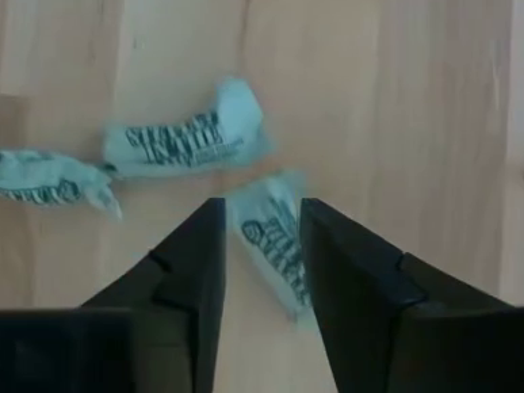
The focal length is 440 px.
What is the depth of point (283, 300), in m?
0.141
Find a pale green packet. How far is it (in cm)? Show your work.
Pixel: (45, 178)
Opposite edges: (48, 205), (56, 153)
Size in pixels = √((56 − 48)² + (205 − 153)²) = 53 px
True size ≈ 1.8 cm
Depth = focal length × true size / size in pixels = 440 × 1.8 / 53 = 14.9 cm
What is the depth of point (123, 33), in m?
0.157
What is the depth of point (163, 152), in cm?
14.3
